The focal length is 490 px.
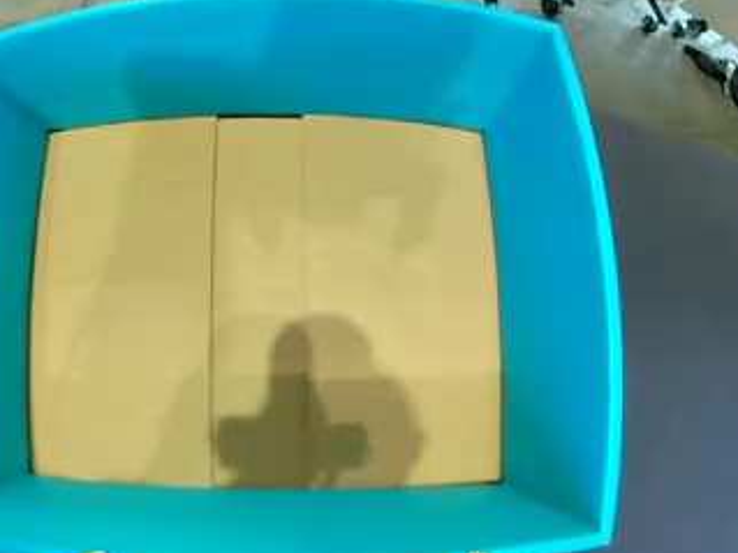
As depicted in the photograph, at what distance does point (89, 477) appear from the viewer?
288mm

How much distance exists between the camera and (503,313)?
1.183 feet

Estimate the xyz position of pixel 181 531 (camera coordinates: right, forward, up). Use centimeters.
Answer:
(-9.5, 21.3, -12.9)

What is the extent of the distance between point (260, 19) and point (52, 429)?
0.314m

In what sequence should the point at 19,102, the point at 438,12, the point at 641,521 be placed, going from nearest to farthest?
the point at 438,12 → the point at 19,102 → the point at 641,521

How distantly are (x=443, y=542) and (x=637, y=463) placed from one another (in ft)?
0.853

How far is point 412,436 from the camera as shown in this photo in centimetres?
33.3

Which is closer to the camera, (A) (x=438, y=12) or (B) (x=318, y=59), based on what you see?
(A) (x=438, y=12)

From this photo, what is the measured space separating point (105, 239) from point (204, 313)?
9.7cm

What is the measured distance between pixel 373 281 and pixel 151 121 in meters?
0.214

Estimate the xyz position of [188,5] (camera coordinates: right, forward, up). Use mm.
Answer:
(-91, 233, 158)

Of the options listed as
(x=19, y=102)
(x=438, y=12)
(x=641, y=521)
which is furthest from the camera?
(x=641, y=521)

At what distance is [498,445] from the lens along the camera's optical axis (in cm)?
34.2

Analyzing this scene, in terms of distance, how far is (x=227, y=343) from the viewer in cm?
32.6

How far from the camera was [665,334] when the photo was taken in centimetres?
39.6

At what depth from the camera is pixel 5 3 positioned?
121.9 cm

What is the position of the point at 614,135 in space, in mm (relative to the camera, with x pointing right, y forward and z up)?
(244, 430, 149)

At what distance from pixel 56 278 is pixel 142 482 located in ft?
0.547

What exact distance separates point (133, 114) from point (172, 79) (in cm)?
5.9

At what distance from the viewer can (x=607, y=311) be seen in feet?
0.753

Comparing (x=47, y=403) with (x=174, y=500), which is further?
(x=47, y=403)

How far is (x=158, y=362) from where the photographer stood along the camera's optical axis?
315 millimetres

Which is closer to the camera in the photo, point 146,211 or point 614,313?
point 614,313
